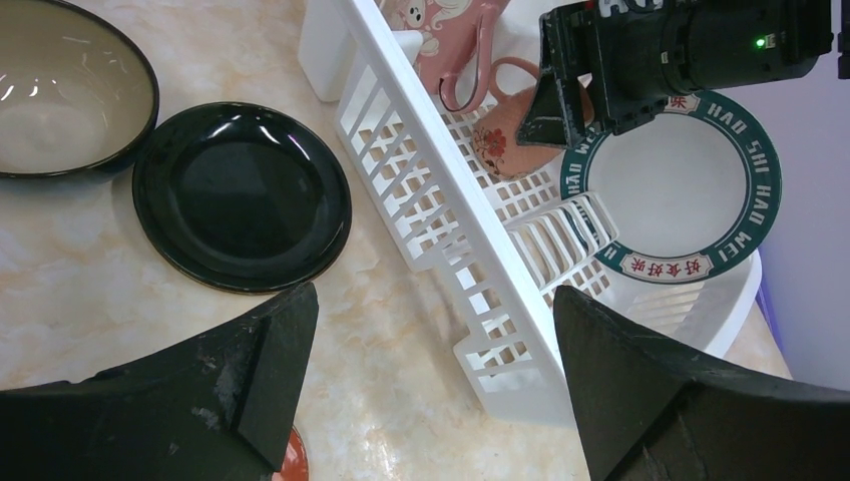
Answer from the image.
If the gripper picked up the lettered plate seen at (683, 175), would it bring it closer to the camera or farther from the camera to place it at the bowl seen at (78, 79)?
=> closer
quick one: does the pink mug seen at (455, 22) move right or left to get to the lettered plate seen at (683, 175)?
=> right
After a forward step of 0.41 m, would the gripper's fingertips sit short of the pink mug? Return a boolean.
=> false
